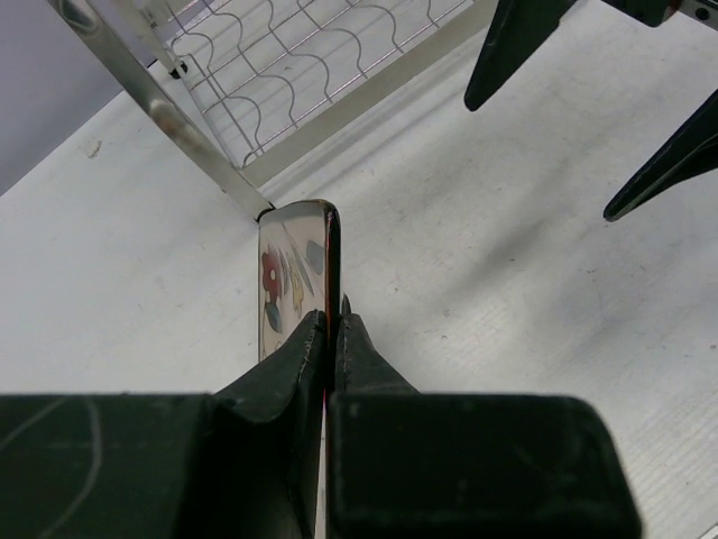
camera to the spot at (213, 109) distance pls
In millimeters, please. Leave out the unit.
498
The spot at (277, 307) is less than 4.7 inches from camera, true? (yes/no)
No
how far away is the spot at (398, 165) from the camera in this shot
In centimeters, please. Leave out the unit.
40.6
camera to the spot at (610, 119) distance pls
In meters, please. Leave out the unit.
0.360
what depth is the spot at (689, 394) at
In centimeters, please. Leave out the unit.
28.5
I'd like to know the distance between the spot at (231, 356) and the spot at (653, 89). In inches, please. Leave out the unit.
16.6
